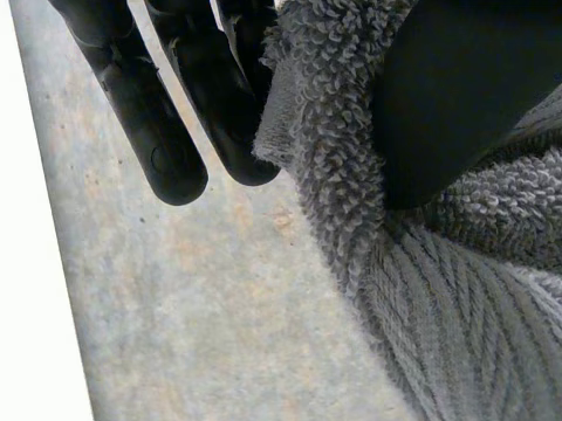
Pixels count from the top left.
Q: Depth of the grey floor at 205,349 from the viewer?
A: ~655 millimeters
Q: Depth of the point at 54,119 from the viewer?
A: ~708 millimeters
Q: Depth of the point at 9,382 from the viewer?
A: ~524 millimeters
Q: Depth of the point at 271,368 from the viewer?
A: ~644 millimeters
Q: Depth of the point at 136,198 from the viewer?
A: ~685 millimeters
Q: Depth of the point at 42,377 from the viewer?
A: ~575 millimeters
